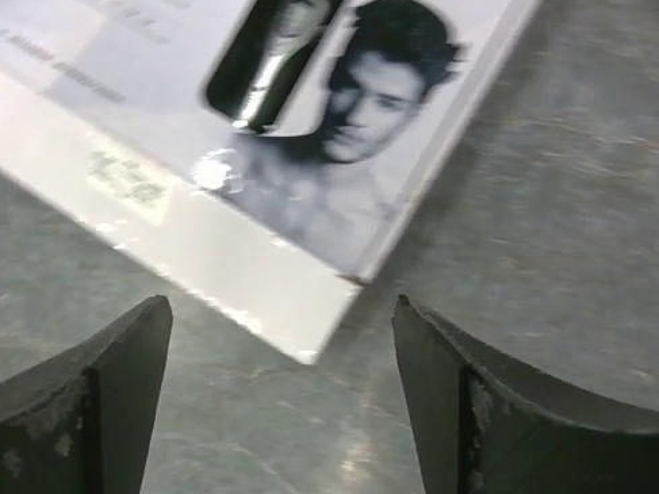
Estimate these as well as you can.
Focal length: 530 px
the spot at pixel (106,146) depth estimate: 0.271 meters
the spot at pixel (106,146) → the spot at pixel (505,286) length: 0.236 meters
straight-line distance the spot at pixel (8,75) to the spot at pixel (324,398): 0.259 meters
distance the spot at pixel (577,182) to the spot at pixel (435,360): 0.240 meters
